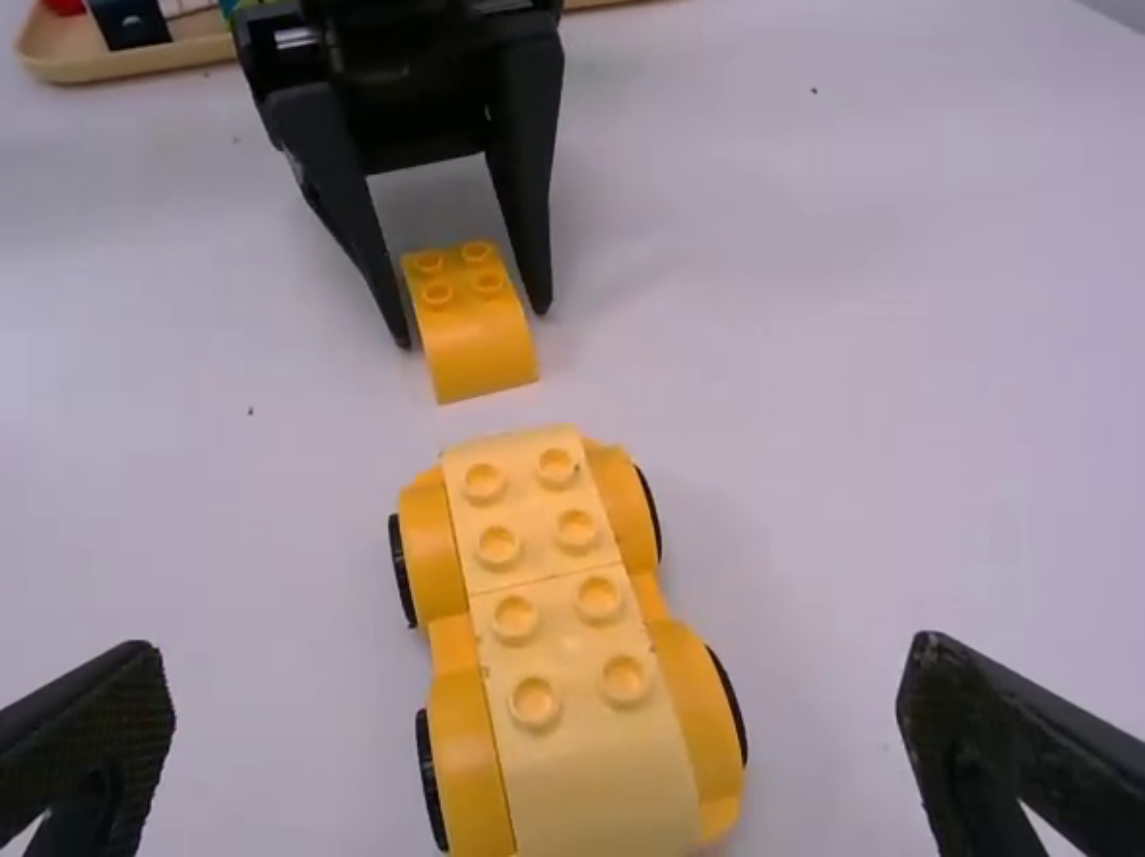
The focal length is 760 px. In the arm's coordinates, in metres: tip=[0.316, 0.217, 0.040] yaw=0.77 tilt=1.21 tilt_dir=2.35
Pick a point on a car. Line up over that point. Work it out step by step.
Car: pixel (554, 605)
Where the gripper would land: (540, 787)
Offset right in the image ~ 0.003 m
Offset up in the image ~ 0.032 m
Image right, in the arm's axes = (cos(yaw), sin(yaw)) = (cos(0.77), sin(0.77)) = (0.718, 0.696)
Image up, in the arm's axes = (-sin(yaw), cos(yaw)) = (-0.696, 0.718)
Move = offset right * image right + offset up * image up = 0.003 * (0.718, 0.696) + 0.032 * (-0.696, 0.718) = (-0.020, 0.025) m
Target = tip + move = (0.316, 0.217) + (-0.020, 0.025) = (0.296, 0.242) m
Distance to move = sqrt((-0.020)**2 + 0.025**2) = 0.032 m
Lined up before the move (within 0.02 m)? 0.032 >= 0.02, so no
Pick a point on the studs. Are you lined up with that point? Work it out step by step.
Studs: pixel (534, 700)
Where the gripper would land: (540, 787)
Offset right in the image ~ -0.001 m
Offset up in the image ~ 0.015 m
Image right, in the arm's axes = (cos(yaw), sin(yaw)) = (cos(0.77), sin(0.77)) = (0.718, 0.696)
Image up, in the arm's axes = (-sin(yaw), cos(yaw)) = (-0.696, 0.718)
Move = offset right * image right + offset up * image up = -0.001 * (0.718, 0.696) + 0.015 * (-0.696, 0.718) = (-0.011, 0.010) m
Target = tip + move = (0.316, 0.217) + (-0.011, 0.010) = (0.305, 0.227) m
Distance to move = sqrt((-0.011)**2 + 0.010**2) = 0.015 m
Lined up (within 0.02 m)? 0.015 < 0.02, so yes
